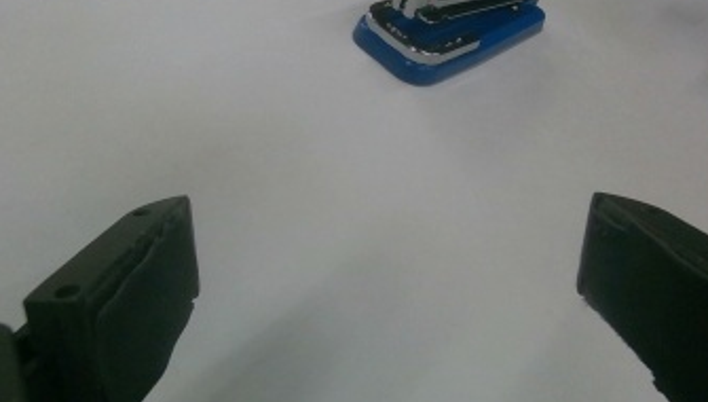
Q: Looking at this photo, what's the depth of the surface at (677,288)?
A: 2.8 inches.
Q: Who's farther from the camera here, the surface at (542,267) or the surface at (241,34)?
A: The surface at (241,34).
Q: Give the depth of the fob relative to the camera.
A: Not in frame.
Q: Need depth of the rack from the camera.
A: No rack visible.
